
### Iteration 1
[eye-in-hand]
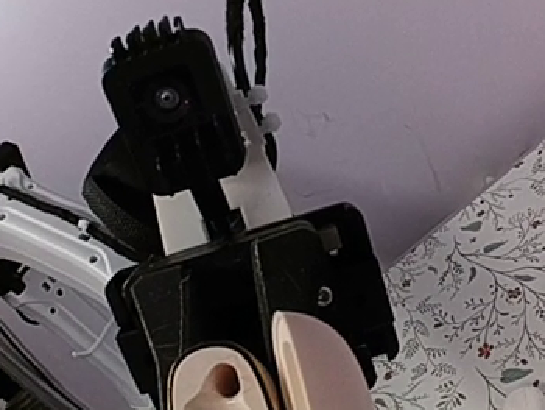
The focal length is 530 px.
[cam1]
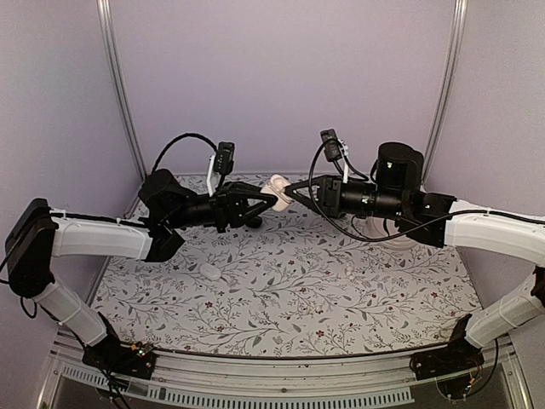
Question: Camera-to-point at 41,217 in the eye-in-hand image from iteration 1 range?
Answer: 378 millimeters


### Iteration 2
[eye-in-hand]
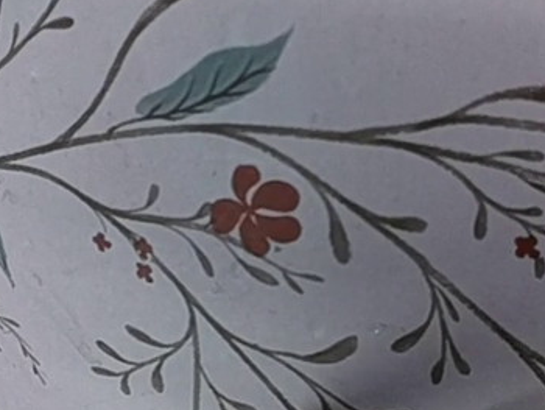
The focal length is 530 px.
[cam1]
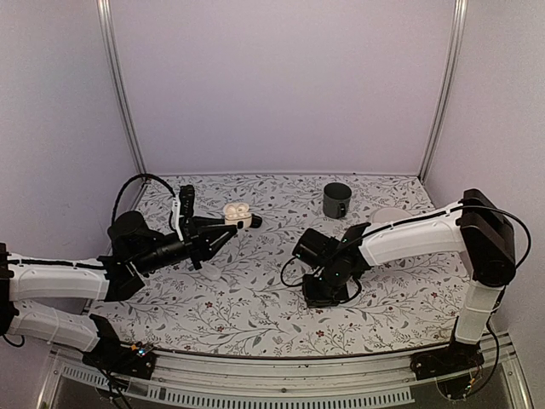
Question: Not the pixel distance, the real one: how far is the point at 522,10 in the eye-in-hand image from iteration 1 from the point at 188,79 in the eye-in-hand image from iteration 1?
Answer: 719 millimeters

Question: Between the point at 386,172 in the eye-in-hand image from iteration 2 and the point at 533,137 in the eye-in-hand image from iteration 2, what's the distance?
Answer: 22 millimeters

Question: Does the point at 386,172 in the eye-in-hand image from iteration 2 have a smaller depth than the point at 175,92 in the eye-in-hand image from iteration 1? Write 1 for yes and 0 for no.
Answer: 1

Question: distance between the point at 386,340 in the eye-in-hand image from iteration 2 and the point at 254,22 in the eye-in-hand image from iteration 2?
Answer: 55 millimeters

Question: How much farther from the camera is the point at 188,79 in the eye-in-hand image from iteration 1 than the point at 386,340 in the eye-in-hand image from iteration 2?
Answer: 73 millimeters

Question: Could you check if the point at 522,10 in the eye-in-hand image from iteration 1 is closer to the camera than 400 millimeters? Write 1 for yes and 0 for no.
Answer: 0

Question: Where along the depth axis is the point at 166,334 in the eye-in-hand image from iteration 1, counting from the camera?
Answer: 150 millimeters

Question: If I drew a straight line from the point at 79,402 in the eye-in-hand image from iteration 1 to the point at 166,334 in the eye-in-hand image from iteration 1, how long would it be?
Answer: 746 millimeters

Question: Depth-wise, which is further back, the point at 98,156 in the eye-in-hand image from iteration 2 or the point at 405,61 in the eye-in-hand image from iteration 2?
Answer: The point at 98,156 in the eye-in-hand image from iteration 2

